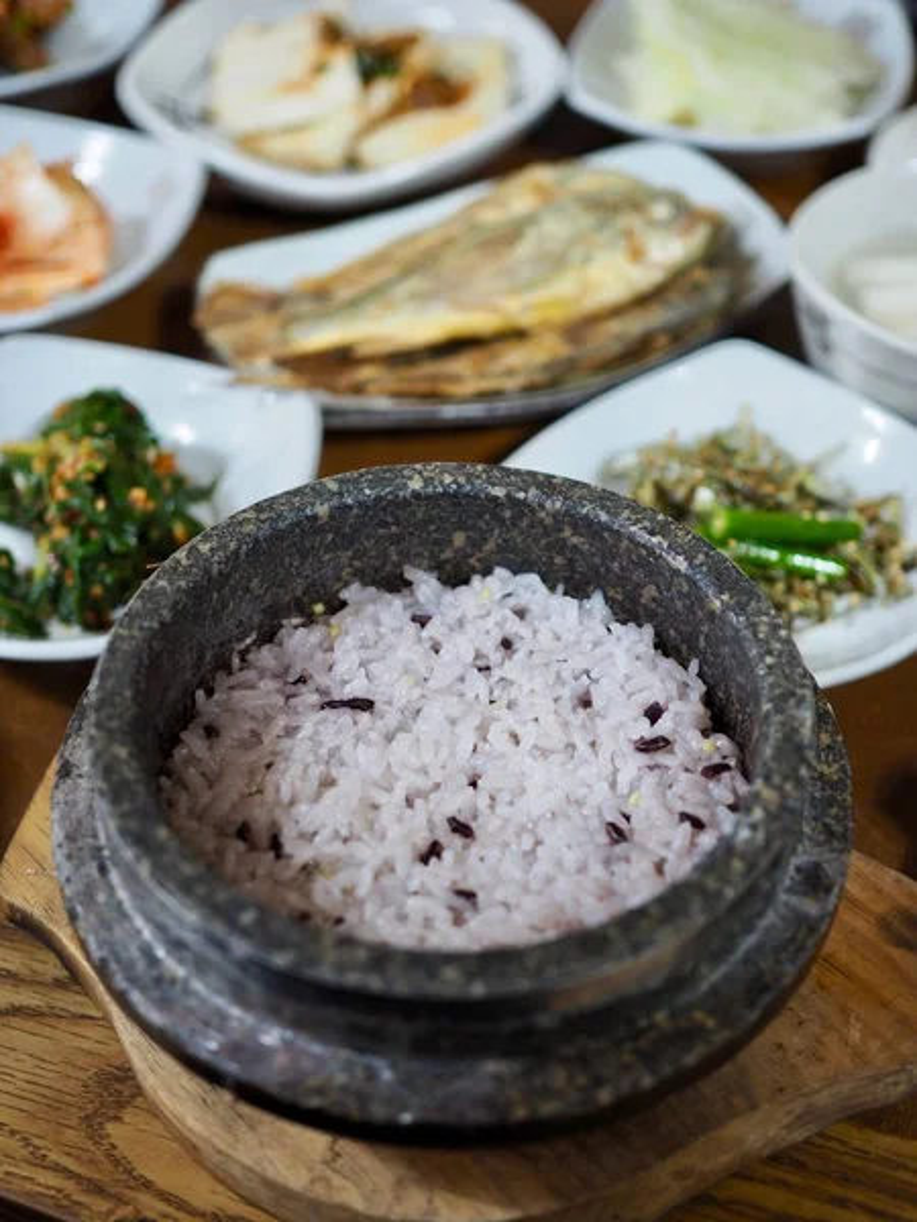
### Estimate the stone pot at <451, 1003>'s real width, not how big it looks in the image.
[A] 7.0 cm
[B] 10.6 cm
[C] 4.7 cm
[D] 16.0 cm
D

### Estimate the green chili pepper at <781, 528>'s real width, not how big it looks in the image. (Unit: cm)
0.9 cm

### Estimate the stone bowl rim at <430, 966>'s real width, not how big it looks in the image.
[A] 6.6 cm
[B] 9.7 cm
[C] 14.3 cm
C

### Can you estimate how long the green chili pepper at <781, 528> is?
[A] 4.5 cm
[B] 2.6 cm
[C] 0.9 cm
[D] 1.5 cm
A

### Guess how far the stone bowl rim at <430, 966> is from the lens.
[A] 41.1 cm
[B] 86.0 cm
A

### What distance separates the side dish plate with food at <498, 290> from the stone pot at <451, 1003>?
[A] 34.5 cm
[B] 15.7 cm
A

